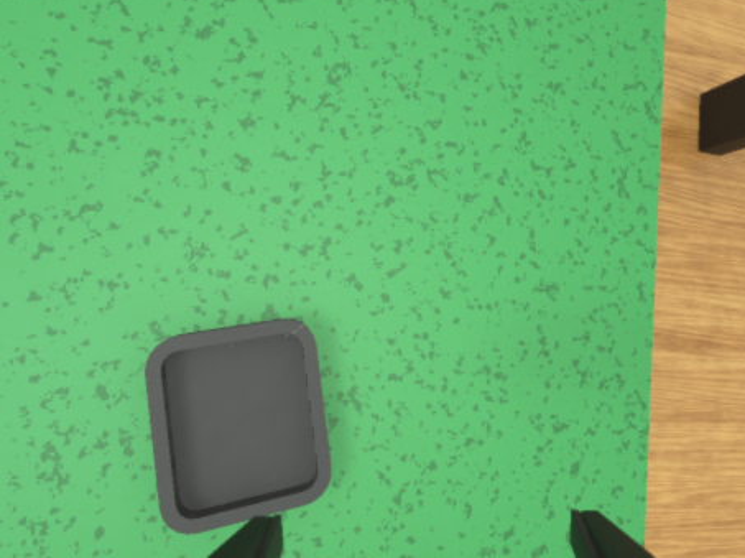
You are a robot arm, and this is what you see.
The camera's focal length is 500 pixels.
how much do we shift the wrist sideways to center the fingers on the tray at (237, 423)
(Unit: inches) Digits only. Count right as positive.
-3.8
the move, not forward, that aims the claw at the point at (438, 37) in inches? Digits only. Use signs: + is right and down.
(+0.4, -6.8)
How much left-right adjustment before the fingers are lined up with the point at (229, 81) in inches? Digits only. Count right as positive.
-4.2
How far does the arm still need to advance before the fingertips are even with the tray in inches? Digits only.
4.7
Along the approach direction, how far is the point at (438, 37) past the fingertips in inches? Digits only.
8.4
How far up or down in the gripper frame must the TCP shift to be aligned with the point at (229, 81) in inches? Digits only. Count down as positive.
-5.5
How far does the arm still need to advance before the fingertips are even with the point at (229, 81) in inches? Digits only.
6.7
